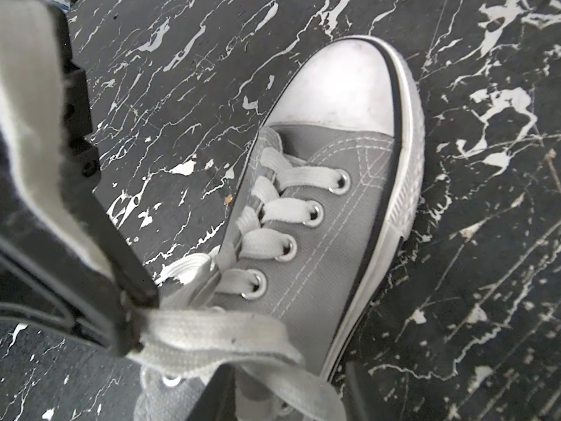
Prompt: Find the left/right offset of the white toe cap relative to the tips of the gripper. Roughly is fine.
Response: Close to 0.02 m right.

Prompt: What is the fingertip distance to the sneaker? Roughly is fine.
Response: Estimated at 0.06 m.

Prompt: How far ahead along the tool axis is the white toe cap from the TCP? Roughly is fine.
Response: 0.12 m from the fingertips.

